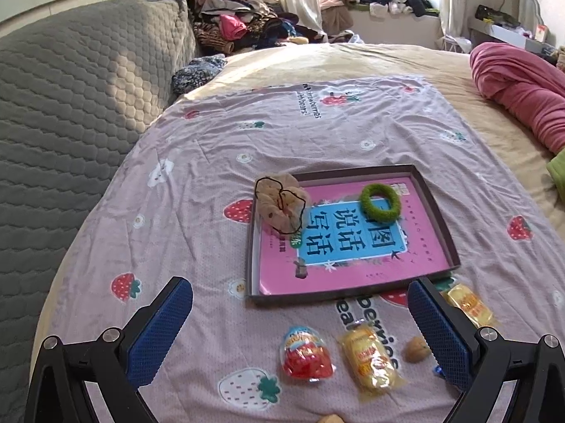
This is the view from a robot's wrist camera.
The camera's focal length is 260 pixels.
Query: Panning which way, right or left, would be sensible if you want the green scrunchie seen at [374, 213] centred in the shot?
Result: right
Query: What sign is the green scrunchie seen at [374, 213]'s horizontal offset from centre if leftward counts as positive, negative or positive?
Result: negative
